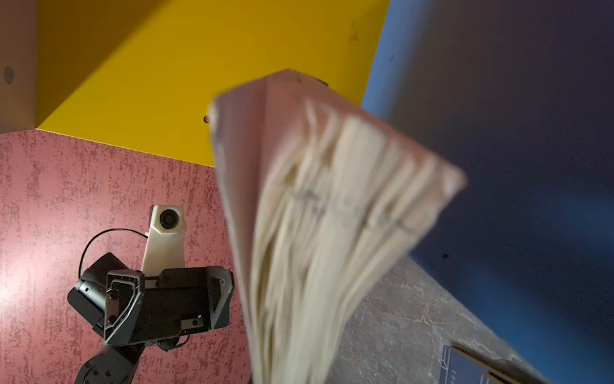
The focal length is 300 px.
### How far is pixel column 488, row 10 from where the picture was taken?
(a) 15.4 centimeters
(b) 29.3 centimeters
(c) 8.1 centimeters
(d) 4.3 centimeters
a

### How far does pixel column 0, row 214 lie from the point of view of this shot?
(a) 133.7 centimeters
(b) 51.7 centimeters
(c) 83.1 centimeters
b

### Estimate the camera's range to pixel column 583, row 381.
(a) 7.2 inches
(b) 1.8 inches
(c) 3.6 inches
c

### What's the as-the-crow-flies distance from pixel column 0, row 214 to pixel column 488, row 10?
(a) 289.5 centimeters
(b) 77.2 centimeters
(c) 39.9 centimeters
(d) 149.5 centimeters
b

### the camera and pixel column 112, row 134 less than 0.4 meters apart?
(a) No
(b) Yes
b

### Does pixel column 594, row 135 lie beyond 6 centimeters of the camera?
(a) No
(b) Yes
b

